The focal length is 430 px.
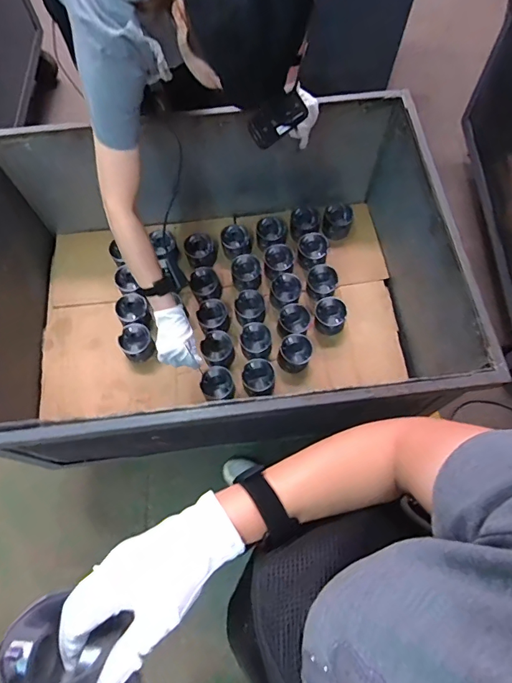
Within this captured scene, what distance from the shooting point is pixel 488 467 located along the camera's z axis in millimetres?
272

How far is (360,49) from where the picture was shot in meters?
1.601

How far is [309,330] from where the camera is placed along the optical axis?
124.9 centimetres

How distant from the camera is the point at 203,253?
4.194ft

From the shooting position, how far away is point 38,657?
0.329 m

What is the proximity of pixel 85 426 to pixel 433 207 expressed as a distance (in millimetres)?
857

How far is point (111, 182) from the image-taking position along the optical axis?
79.8 cm

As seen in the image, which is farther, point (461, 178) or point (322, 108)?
point (461, 178)

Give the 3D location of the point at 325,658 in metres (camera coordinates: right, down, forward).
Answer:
(0.041, 0.185, 0.253)

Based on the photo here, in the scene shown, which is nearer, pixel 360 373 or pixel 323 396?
pixel 323 396

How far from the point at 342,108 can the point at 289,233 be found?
37.1 centimetres

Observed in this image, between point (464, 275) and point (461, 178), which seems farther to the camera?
point (461, 178)

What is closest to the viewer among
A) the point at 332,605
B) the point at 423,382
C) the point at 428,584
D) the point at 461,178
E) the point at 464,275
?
the point at 428,584

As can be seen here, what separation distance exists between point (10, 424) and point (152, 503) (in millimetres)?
676

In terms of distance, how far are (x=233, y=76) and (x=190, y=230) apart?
30.96 inches

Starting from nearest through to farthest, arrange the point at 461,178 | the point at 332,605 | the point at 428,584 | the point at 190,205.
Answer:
the point at 428,584 < the point at 332,605 < the point at 190,205 < the point at 461,178

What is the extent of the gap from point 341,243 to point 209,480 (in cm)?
85.3

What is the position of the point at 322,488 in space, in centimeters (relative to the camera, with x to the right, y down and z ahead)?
(6.1, 13.4, 39.3)

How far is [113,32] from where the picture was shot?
0.638 metres

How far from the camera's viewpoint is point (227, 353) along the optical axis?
1.163 metres

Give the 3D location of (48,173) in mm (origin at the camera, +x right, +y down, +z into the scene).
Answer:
(-561, -453, 1168)

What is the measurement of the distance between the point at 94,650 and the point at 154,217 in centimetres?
109.7

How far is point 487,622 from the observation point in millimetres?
202
